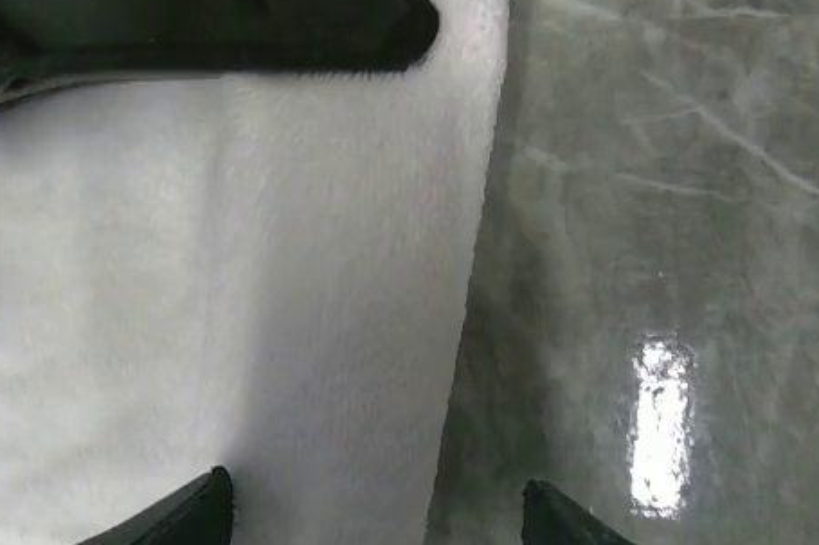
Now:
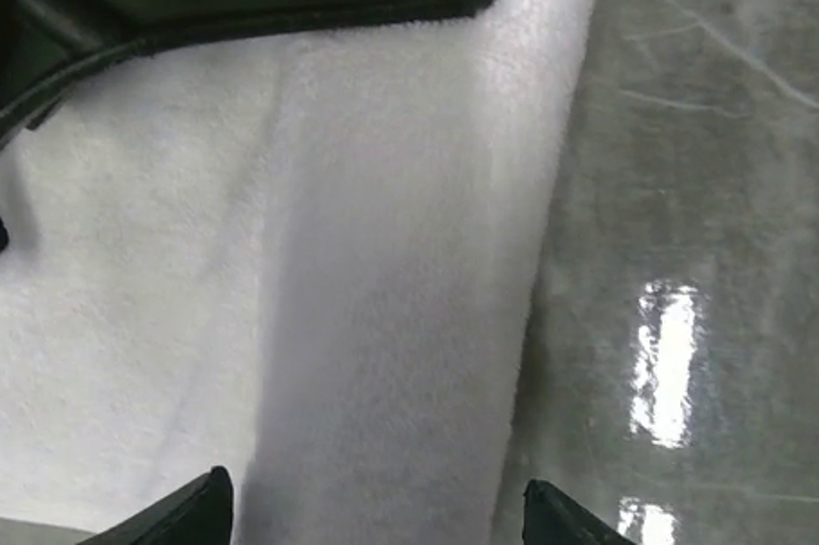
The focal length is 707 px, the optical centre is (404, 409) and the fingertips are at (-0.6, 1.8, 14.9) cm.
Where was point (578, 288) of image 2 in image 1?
[576, 372]
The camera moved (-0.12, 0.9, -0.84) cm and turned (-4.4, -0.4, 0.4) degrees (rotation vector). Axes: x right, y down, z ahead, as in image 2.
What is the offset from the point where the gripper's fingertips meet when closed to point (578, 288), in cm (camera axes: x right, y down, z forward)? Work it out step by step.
In image 1: (576, 372)
Lens distortion: small
Corrected for the turn = (576, 372) rotated by (4.4, 0.4, -0.4) degrees = (582, 316)
Parallax in y = 316 - 288 = 28 px
Pixels from centre = 316 - 409 = -93 px
Depth = (focal length * move down - pixels from centre * move ahead) / parallax = (707 * 0.9 - (-93) * (-0.84)) / 28 = (636.3 - 78.12) / 28 = 558.18 / 28 = 19.9 cm
Right of the camera = (x - centre x) * depth / focal length = (578 - 404) * 19.9 / 707 = 4.9 cm
Down from the camera = (y - centre y) * depth / focal length = (288 - 409) * 19.9 / 707 = -3.4 cm
Offset = (right, down, depth) - fingertips = (4.9, -3.4, 19.9) - (-0.6, 1.8, 14.9) = (5.5, -5.2, 5.0) cm
Is that point where the fingertips would close? no
